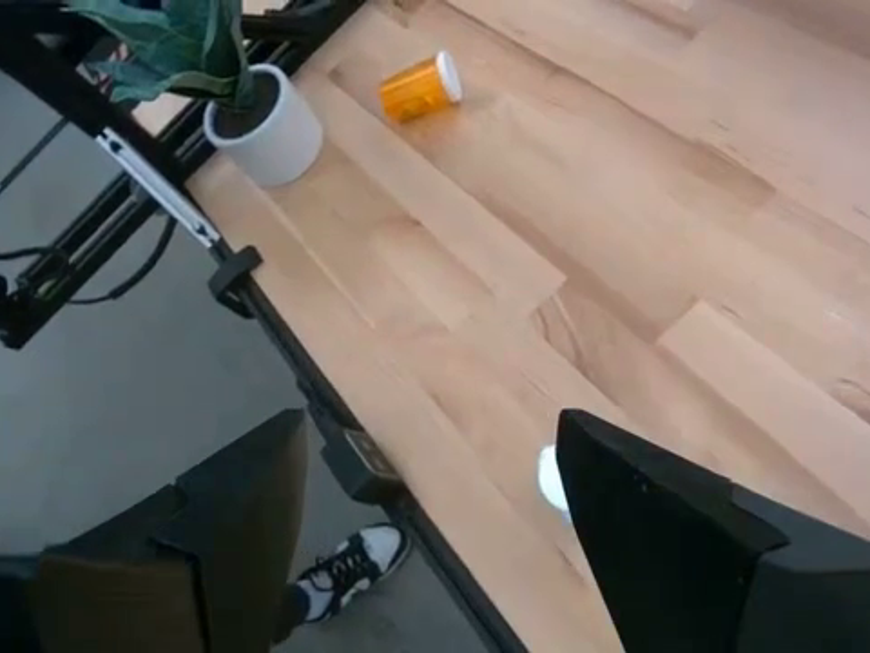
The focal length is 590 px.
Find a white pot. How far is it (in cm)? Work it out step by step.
Pixel: (272, 153)
Edges: (232, 159), (302, 98)
Size in pixels = √((302 − 232)² + (159 − 98)²) = 93 px
Real size ≈ 9.0 cm
Depth = focal length × real size ÷ size in pixels = 590 × 9.0 ÷ 93 = 57.1 cm
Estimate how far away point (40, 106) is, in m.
2.594
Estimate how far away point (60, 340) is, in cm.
199.4
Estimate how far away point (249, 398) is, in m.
1.578
